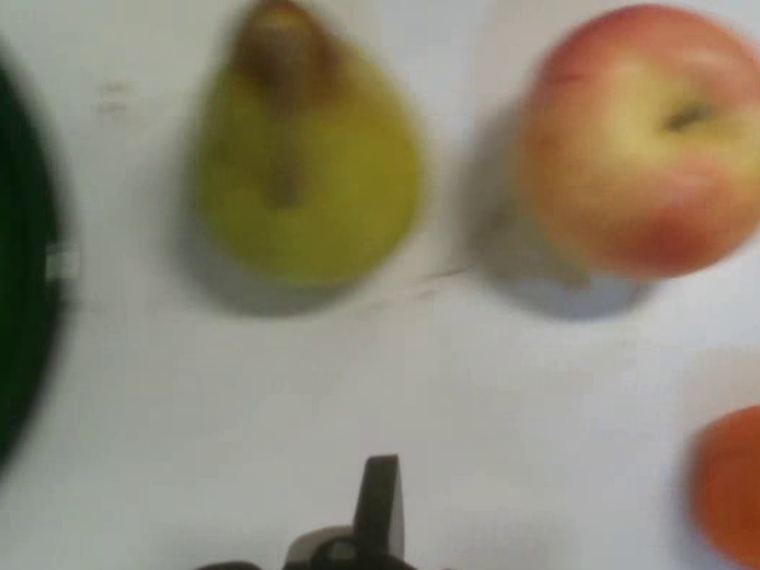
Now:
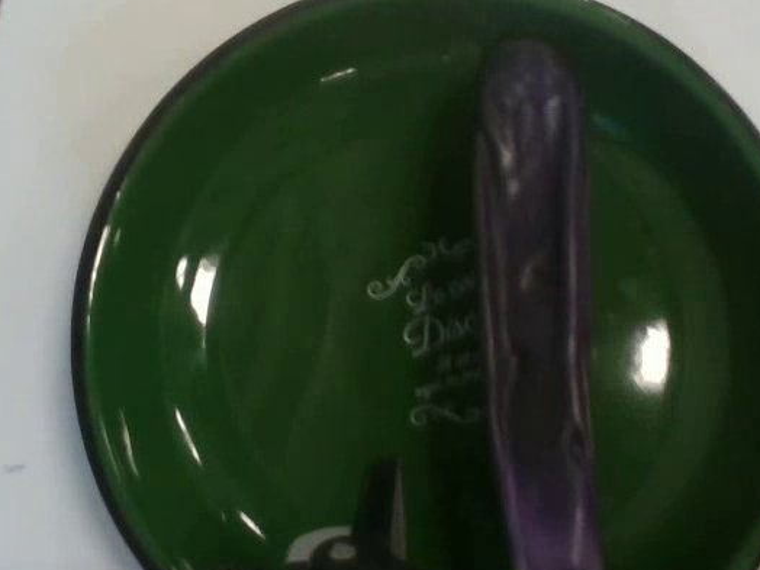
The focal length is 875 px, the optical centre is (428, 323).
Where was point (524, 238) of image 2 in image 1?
out of view
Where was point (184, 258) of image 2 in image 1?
out of view
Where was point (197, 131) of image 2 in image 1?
out of view
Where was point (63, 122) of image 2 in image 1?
out of view
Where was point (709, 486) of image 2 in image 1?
[1, 383]
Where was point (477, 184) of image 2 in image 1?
out of view
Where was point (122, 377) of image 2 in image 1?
out of view
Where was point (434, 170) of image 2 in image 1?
out of view
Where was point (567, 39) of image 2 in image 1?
out of view
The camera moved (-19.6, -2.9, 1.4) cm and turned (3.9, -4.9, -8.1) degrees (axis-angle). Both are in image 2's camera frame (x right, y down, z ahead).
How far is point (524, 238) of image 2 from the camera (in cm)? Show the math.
In image 1: out of view, so can't triangulate
Depth ≈ 25.2 cm
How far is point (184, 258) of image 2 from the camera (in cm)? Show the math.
In image 1: out of view, so can't triangulate
Depth ≈ 28.1 cm
